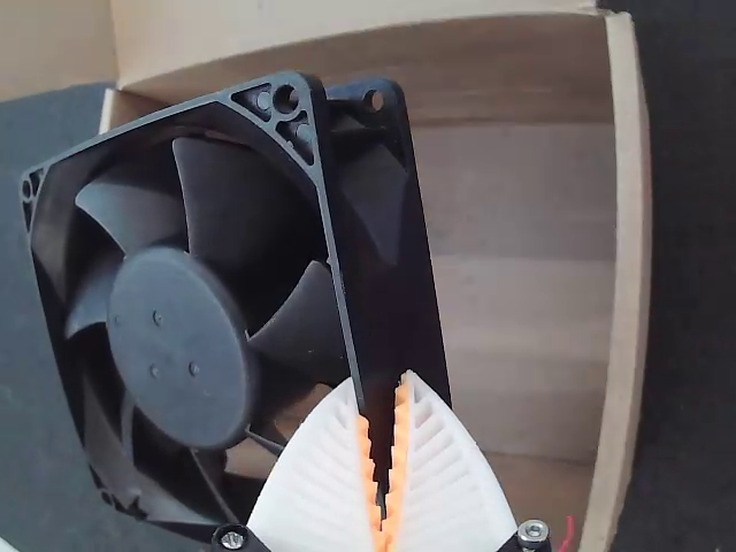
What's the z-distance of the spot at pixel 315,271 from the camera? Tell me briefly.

Roughly 13 centimeters.

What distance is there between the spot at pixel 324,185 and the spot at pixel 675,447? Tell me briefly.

Approximately 15 centimeters.

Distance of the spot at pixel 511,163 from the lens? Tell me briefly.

Approximately 22 centimeters.

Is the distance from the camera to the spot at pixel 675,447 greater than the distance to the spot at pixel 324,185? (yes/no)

Yes

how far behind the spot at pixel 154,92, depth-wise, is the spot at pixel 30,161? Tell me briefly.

17 centimeters behind.

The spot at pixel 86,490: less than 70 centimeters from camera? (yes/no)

Yes

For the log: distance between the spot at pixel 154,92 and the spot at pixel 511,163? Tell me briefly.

About 13 centimeters.

